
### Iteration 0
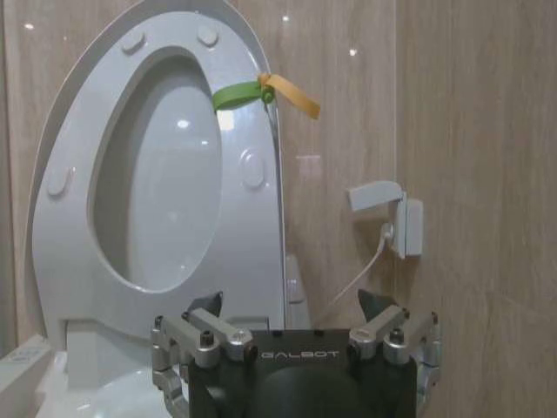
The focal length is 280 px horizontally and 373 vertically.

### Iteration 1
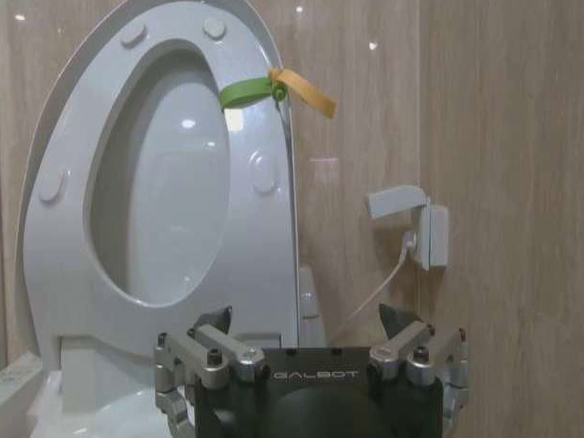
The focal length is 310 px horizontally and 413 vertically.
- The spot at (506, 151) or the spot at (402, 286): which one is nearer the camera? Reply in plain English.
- Going with the spot at (506, 151).
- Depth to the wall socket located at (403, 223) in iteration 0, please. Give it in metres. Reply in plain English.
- It's roughly 0.633 metres from the lens.
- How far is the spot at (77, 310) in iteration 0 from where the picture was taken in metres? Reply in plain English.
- Its depth is about 0.435 metres.
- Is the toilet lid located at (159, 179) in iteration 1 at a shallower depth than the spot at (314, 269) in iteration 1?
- yes
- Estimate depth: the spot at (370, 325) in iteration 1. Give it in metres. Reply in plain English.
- Estimated at 0.759 metres.
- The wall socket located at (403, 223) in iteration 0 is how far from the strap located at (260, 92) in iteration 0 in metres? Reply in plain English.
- My estimate is 0.394 metres.
